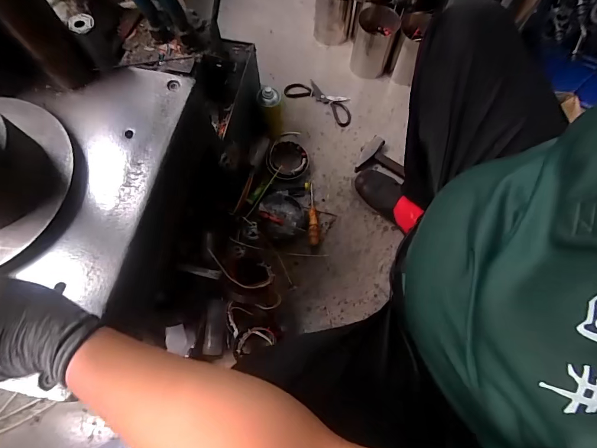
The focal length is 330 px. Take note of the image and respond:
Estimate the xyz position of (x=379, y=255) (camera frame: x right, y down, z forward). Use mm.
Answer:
(212, 81, 872)

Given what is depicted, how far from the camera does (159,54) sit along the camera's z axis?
64.5cm

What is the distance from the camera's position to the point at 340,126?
1012mm

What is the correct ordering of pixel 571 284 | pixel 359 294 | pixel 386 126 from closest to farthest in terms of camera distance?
pixel 571 284 → pixel 359 294 → pixel 386 126

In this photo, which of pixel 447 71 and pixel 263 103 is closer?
pixel 447 71

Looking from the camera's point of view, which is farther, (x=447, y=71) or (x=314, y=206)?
(x=314, y=206)

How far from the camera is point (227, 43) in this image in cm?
78.4

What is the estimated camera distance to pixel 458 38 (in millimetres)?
489

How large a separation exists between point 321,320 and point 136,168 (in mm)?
550

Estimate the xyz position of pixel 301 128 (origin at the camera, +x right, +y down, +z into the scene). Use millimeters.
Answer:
(10, -286, 1002)

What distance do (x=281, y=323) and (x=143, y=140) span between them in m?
0.520

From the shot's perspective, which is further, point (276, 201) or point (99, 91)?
point (276, 201)

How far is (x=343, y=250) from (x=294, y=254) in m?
0.130

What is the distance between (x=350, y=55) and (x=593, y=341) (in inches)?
44.09

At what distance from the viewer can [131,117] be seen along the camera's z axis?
0.494 metres

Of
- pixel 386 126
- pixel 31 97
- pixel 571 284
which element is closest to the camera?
pixel 571 284

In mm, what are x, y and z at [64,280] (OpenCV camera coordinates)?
(-287, 69, 409)

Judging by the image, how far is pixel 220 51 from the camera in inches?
26.29

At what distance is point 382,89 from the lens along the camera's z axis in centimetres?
106.9

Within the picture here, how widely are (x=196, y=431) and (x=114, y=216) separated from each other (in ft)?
0.980

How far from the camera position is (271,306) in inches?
30.54

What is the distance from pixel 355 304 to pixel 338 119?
0.556 m

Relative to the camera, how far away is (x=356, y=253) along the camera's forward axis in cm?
87.8
